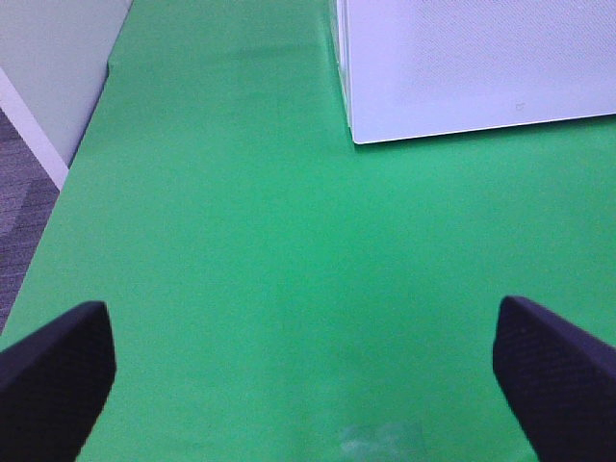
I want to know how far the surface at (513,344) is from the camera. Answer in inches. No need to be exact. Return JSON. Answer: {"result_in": 4}
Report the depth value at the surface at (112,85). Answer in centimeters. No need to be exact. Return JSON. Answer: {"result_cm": 71}
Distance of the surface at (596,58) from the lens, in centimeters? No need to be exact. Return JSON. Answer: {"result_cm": 47}
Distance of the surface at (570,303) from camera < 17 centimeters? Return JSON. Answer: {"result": false}
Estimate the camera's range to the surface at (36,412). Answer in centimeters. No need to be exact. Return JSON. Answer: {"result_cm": 9}
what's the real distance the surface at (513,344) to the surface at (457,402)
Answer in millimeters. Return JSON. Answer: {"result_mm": 263}
